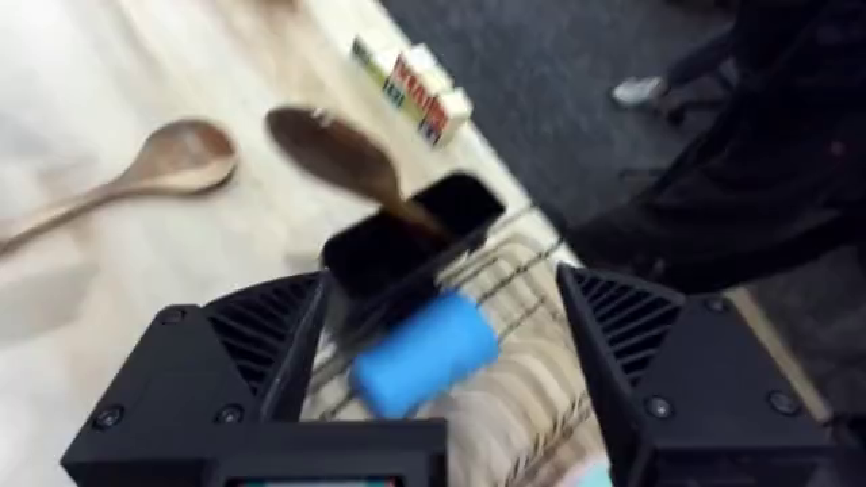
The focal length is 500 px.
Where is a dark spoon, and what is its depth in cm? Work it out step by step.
Location: (338, 154)
Endpoints: (347, 190), (371, 141)
Size in the image = √((371 − 347)² + (190 − 141)²) = 55 px
True size ≈ 3.2 cm
Depth = focal length × true size ÷ size in the image = 500 × 3.2 ÷ 55 = 29.1 cm
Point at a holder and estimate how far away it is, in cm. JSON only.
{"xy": [405, 244], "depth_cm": 38.1}
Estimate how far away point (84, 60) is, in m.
0.449
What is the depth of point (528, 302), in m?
0.509
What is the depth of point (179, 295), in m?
0.400
